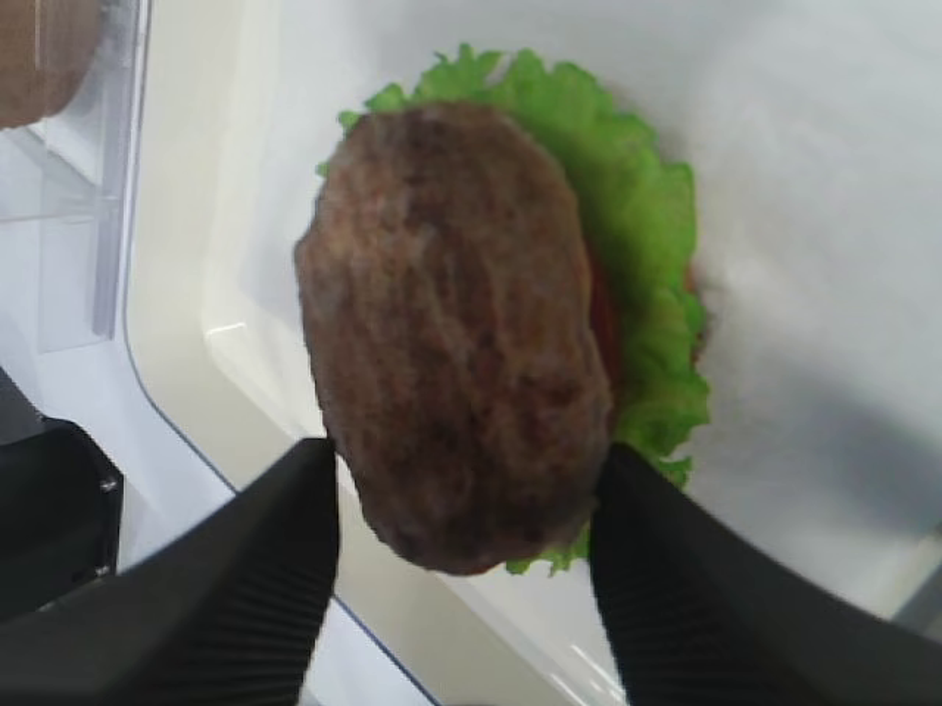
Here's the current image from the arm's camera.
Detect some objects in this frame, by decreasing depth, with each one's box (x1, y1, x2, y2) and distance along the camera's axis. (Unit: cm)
clear plastic container: [0, 0, 141, 352], 27.1 cm
green lettuce leaf: [365, 44, 709, 575], 13.3 cm
red tomato slice: [589, 253, 621, 393], 13.2 cm
white tray: [130, 0, 942, 706], 12.9 cm

